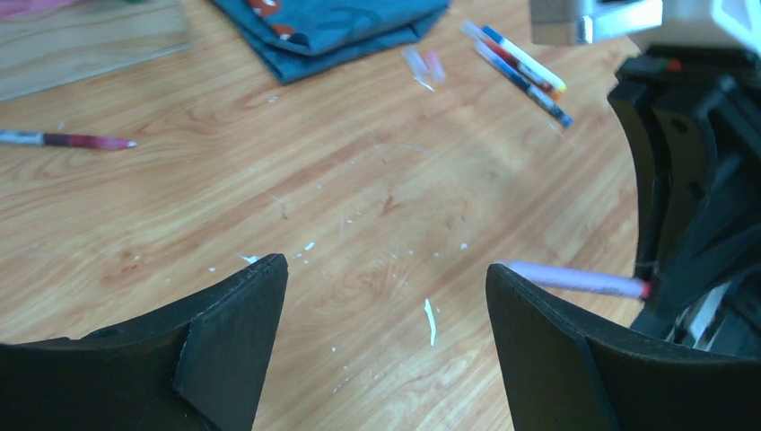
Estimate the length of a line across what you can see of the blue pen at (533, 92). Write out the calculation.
Physical size: about 14.4 cm
Endpoints: (475, 42), (570, 124)
Size in the image = sqrt((570 - 475)^2 + (124 - 42)^2) = 125 px
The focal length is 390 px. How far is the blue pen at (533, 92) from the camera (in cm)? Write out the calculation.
Distance = focal length * physical size / size in the image = 390 * 14.4 / 125 = 44.9 cm
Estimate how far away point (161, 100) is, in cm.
33.2
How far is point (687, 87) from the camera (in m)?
0.147
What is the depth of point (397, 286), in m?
0.294
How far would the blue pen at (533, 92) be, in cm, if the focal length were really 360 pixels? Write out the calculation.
Distance = focal length * physical size / size in the image = 360 * 14.4 / 125 = 41.5 cm
